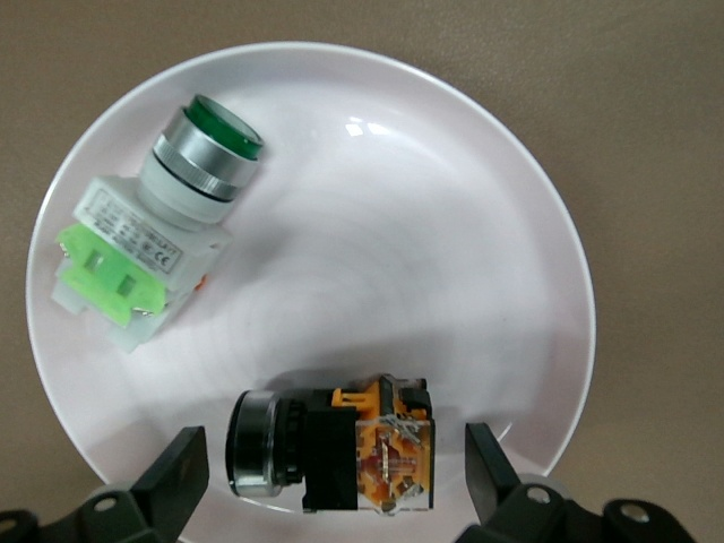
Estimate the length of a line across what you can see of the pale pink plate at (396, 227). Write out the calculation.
True size ≈ 17.8 cm
Edge pixels: (26, 292), (593, 292)
Size in the image = 593 − 26 = 567 px
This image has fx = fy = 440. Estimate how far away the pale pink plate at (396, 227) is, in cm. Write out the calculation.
Distance = focal length × true size / size in the image = 440 × 17.8 / 567 = 13.8 cm
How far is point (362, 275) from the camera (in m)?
0.151
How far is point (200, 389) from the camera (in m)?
0.168
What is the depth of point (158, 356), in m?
0.165
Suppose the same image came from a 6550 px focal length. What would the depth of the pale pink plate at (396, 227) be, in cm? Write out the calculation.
Distance = focal length × true size / size in the image = 6550 × 17.8 / 567 = 205.6 cm
